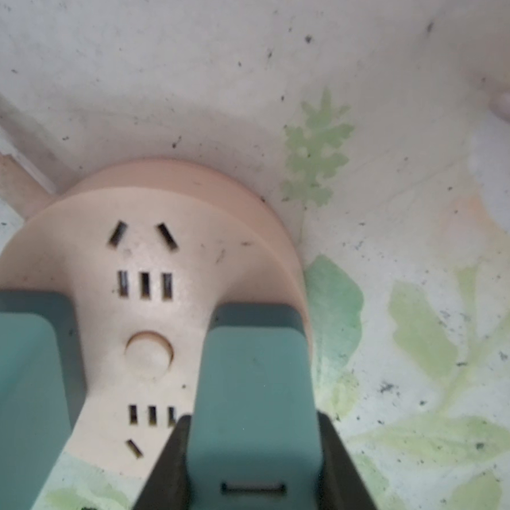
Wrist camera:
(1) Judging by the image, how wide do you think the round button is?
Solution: About 13 millimetres
